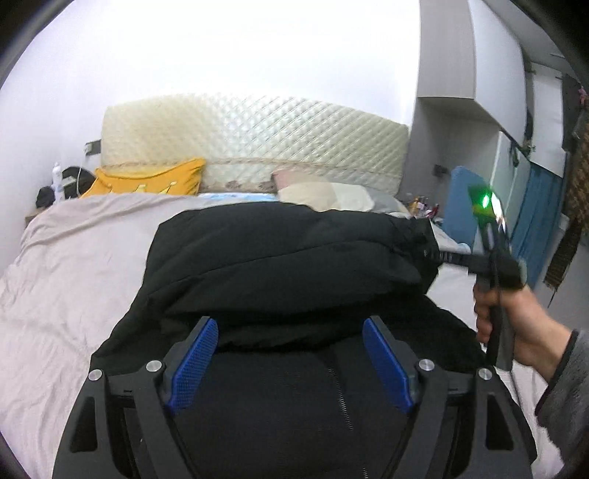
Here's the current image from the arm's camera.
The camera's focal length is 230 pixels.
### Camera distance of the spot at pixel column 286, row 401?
190 millimeters

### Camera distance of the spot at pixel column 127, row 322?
215 millimeters

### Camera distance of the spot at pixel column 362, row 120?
998 millimeters

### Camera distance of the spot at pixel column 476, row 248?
1005 millimeters

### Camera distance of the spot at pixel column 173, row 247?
246 millimeters

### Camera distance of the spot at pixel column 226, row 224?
249 millimeters

